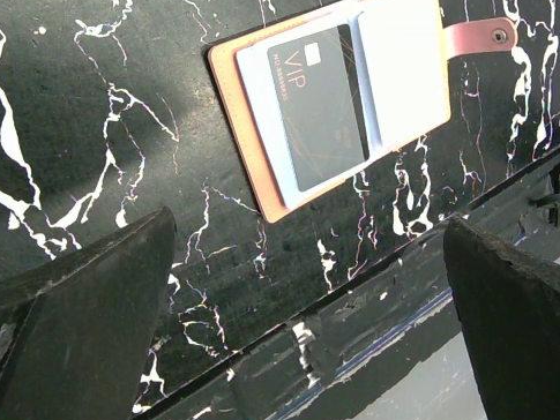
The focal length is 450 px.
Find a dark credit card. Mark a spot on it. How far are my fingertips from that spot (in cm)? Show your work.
Where the fingertips would meet: at (307, 219), depth: about 14.9 cm
Dark credit card: at (314, 69), depth: about 24.7 cm
Forward = object depth - fingertip depth = 24.7 - 14.9 = 9.8 cm
Right of the fingertips: about 0.3 cm
Down from the fingertips: about -6.9 cm
Distance = sqrt(forward^2 + right^2 + down^2) = sqrt(9.8^2 + 0.3^2 + (-6.9)^2) = 12.0 cm
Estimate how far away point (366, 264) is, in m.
0.327
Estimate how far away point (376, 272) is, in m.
0.338
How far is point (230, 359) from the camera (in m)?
0.283
